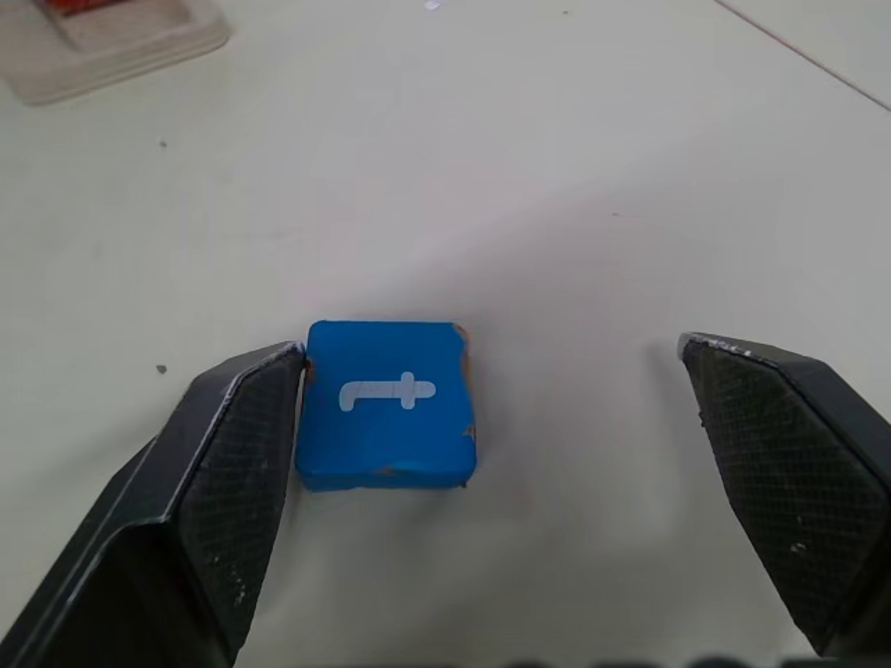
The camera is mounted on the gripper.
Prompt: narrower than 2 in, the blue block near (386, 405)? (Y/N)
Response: Y.

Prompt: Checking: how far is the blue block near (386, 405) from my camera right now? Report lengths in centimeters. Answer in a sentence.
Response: In this image, the depth of the blue block near (386, 405) is roughly 9.7 cm.

